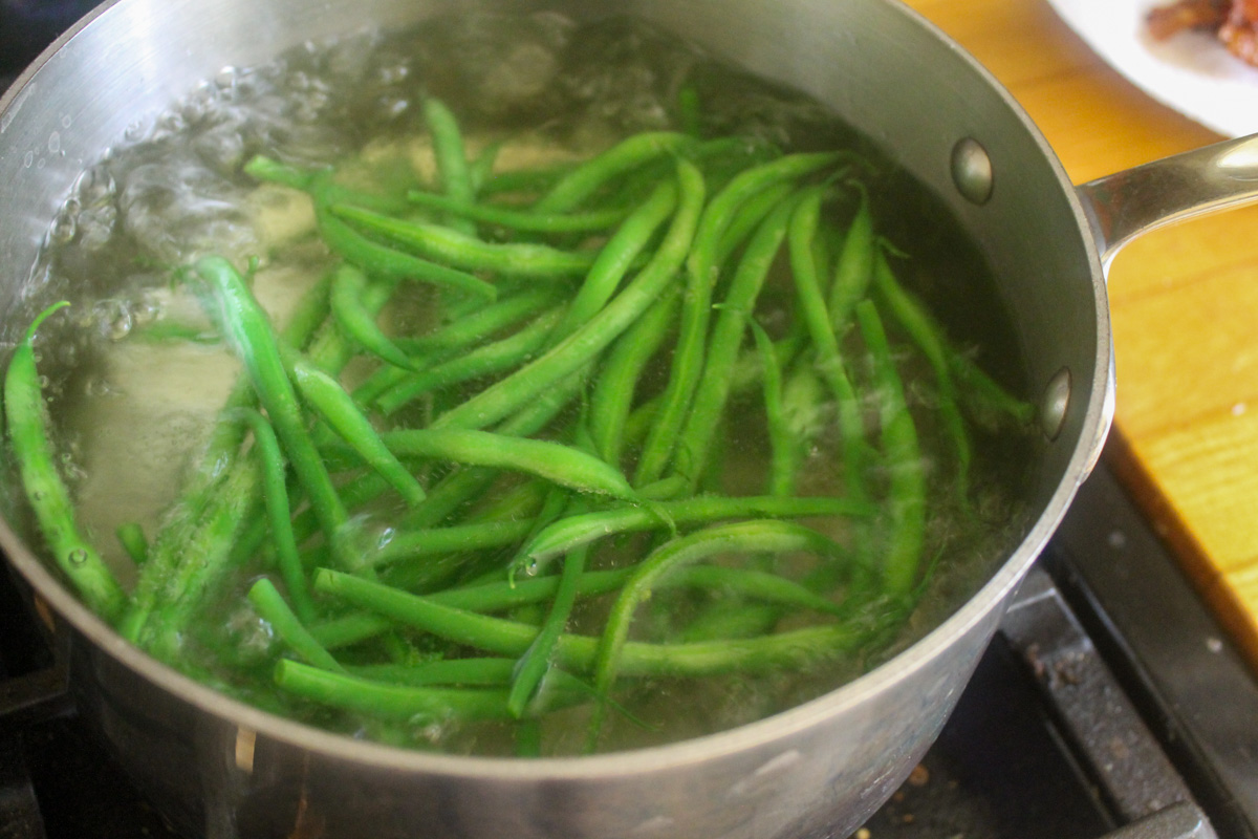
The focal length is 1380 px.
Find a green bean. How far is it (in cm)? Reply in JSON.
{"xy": [586, 648], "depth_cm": 28.7}
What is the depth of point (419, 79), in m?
0.422
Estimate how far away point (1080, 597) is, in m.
0.368
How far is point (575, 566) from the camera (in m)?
0.296
